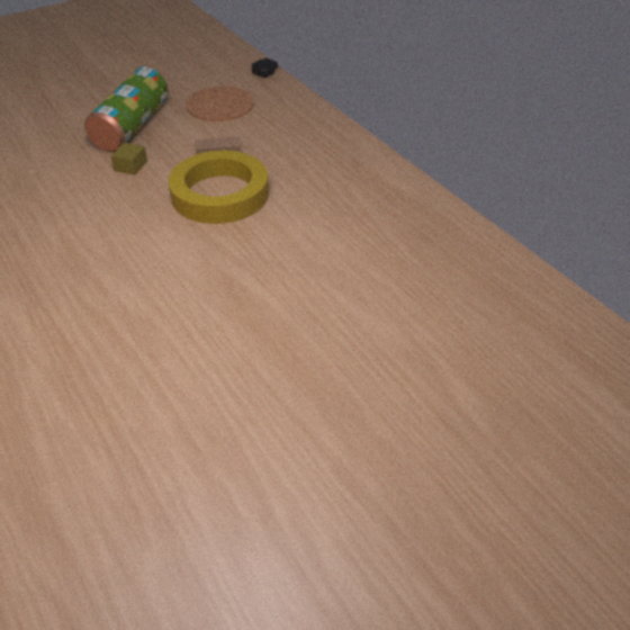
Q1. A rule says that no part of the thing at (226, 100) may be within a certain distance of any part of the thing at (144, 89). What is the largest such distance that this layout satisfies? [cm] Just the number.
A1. 2.6

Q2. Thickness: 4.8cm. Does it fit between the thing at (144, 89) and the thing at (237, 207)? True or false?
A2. True

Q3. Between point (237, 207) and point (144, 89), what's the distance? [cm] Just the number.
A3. 25.5

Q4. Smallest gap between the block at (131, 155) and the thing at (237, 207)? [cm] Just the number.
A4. 5.7

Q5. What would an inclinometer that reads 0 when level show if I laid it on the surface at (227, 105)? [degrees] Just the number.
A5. 0

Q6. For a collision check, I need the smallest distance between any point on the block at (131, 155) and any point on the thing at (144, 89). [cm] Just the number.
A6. 0.6

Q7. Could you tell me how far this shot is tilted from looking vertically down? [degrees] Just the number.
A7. 47

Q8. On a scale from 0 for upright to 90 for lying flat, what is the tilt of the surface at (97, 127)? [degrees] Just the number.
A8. 0

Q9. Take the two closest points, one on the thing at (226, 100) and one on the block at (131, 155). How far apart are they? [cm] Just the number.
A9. 11.4

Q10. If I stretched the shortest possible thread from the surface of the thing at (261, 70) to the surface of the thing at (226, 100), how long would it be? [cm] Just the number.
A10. 4.4

